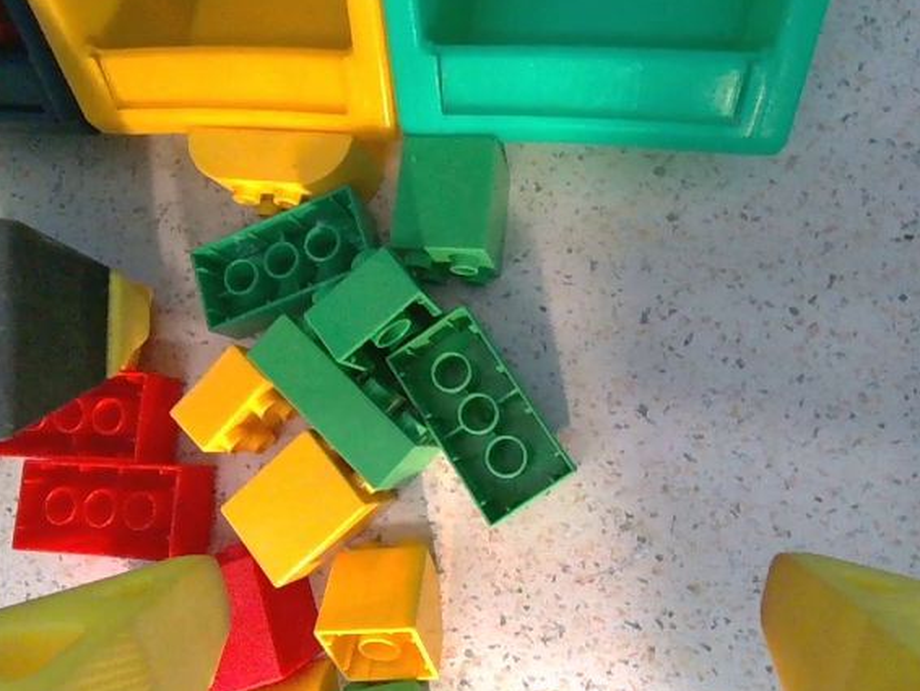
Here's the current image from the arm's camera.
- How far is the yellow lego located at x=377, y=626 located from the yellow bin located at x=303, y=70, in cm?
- 17.5 centimeters
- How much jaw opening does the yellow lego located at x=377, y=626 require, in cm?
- 3.7 centimeters
